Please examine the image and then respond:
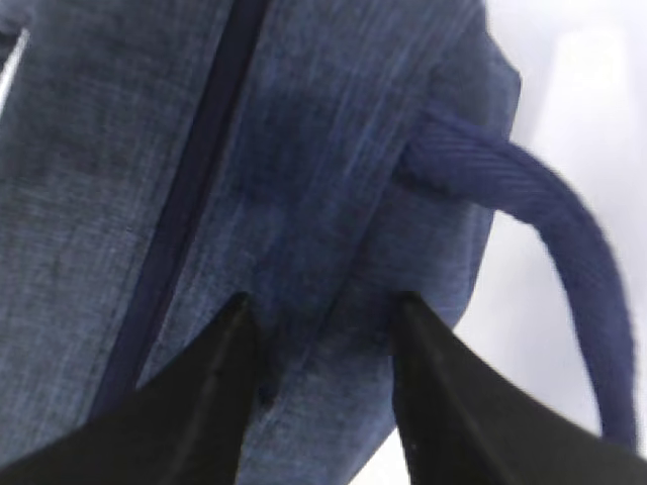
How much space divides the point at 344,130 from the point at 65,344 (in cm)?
9.7

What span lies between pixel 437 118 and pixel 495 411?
0.202ft

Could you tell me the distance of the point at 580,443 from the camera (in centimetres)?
6.4

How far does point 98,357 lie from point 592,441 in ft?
0.40

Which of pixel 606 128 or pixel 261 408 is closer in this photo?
pixel 261 408

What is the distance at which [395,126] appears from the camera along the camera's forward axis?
0.352 ft

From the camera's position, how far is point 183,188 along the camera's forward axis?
0.12 meters

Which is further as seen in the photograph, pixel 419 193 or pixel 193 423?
pixel 419 193

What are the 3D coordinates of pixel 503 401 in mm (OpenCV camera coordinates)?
(27, 27, 75)

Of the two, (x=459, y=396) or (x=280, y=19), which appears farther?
(x=280, y=19)

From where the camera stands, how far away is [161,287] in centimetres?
12.8

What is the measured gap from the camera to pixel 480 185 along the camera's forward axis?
0.11 meters

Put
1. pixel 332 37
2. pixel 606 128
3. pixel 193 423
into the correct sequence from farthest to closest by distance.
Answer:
pixel 606 128 > pixel 332 37 > pixel 193 423

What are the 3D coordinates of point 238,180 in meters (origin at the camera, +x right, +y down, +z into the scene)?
(-0.020, -0.010, 0.115)

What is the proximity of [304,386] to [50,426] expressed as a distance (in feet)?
0.27

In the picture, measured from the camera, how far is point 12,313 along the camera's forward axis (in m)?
0.13

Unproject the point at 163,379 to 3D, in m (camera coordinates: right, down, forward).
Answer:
(-0.026, 0.025, 0.081)

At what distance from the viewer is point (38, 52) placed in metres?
0.12

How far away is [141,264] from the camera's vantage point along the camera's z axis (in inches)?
5.12

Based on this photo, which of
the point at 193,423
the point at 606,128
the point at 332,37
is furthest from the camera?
the point at 606,128

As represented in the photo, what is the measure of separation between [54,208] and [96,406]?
57 mm

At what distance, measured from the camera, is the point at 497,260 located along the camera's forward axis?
267 mm

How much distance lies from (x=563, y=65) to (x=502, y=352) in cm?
15.2
